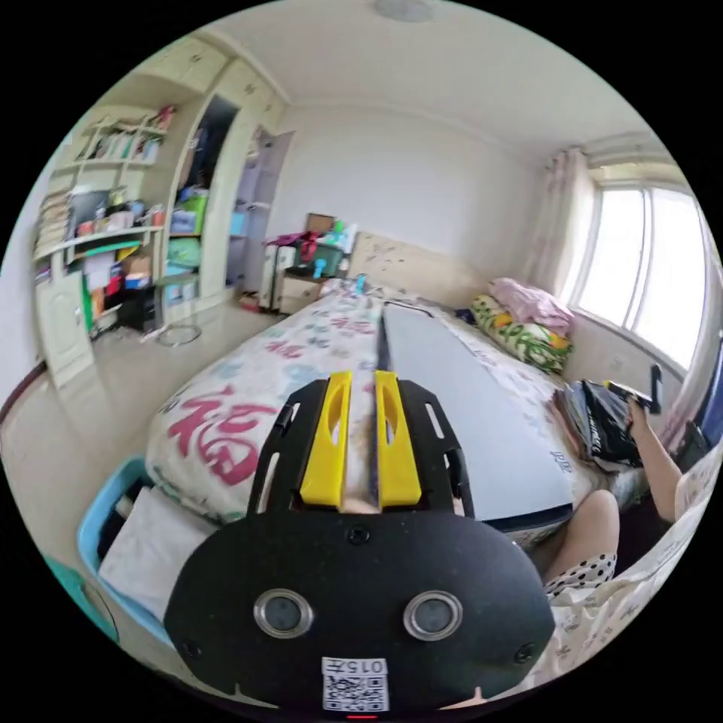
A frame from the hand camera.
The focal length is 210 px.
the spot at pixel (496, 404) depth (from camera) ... 0.79 m
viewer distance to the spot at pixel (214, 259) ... 2.55 m
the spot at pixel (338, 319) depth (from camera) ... 1.39 m
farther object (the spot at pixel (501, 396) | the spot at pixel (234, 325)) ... the spot at pixel (234, 325)
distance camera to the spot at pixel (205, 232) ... 2.19 m
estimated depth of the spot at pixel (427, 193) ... 2.39 m
